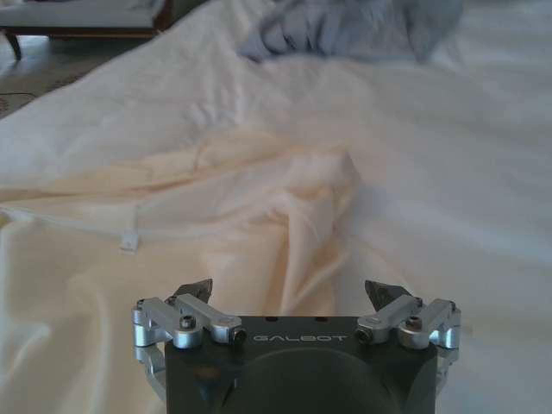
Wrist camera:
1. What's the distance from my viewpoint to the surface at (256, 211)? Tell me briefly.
About 335 millimetres from the camera.
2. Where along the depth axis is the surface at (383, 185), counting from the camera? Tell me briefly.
About 379 millimetres.
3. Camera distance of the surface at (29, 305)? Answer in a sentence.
It's about 250 millimetres away.
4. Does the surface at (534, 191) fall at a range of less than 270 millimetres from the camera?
No.
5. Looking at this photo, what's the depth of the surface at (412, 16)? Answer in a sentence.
That's 789 millimetres.
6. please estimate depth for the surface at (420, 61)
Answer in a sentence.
The depth is 683 millimetres.
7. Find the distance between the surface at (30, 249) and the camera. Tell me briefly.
Estimated at 289 millimetres.
